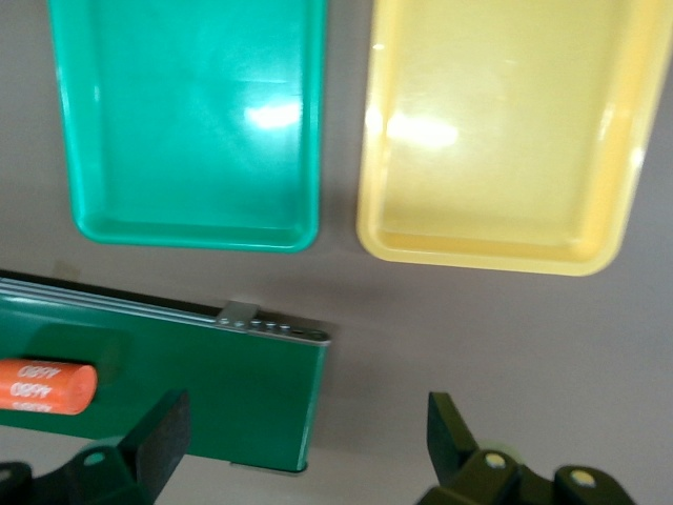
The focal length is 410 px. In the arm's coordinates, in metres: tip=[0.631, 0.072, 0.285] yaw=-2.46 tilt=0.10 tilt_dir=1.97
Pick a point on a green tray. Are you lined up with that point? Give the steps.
Green tray: at (192, 99)
Going straight down, the gripper lands at: (333, 255)
Gap right in the image ≈ -0.139 m
Gap up in the image ≈ 0.163 m
Image right, in the arm's axes = (cos(yaw), sin(yaw)) = (cos(-2.46), sin(-2.46)) = (-0.777, -0.630)
Image up, in the arm's axes = (-sin(yaw), cos(yaw)) = (0.630, -0.777)
Move = gap right × image right + gap up × image up = -0.139 × (-0.777, -0.630) + 0.163 × (0.630, -0.777) = (0.211, -0.039) m
Goal = tip + move = (0.631, 0.072) + (0.211, -0.039) = (0.842, 0.033) m
Distance to move = √(0.211² + (-0.039)²) = 0.215 m
Lined up (within 0.02 m)? 0.215 ≥ 0.02, so no
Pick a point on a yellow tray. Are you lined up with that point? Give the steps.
Yellow tray: at (510, 107)
Going straight down, the gripper lands at: (333, 255)
Gap right in the image ≈ 0.178 m
Gap up in the image ≈ 0.149 m
Image right, in the arm's axes = (cos(yaw), sin(yaw)) = (cos(-2.46), sin(-2.46)) = (-0.777, -0.630)
Image up, in the arm's axes = (-sin(yaw), cos(yaw)) = (0.630, -0.777)
Move = gap right × image right + gap up × image up = 0.178 × (-0.777, -0.630) + 0.149 × (0.630, -0.777) = (-0.044, -0.228) m
Goal = tip + move = (0.631, 0.072) + (-0.044, -0.228) = (0.587, -0.156) m
Distance to move = √((-0.044)² + (-0.228)²) = 0.232 m
Lined up (within 0.02 m)? 0.232 ≥ 0.02, so no
